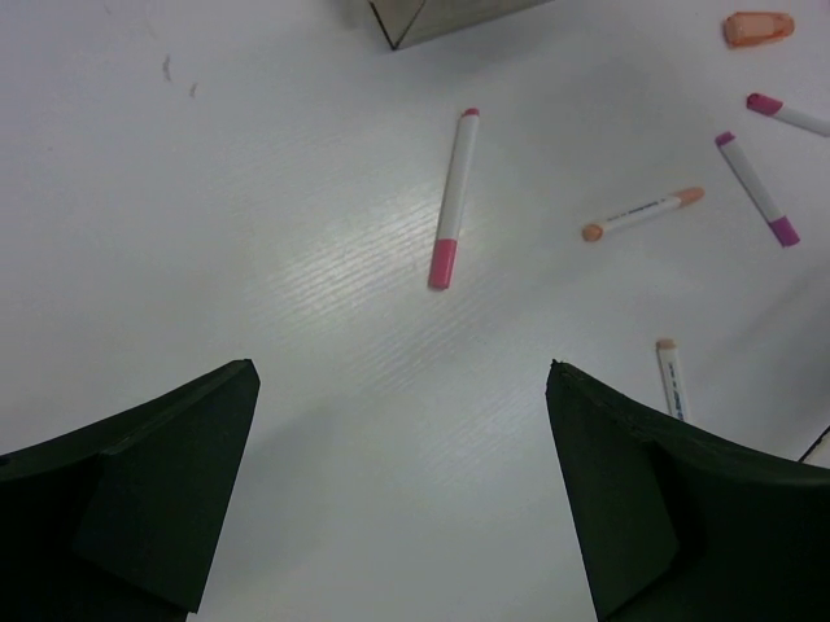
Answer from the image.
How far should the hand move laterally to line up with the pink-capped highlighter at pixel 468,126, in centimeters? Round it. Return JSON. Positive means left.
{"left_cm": -4}
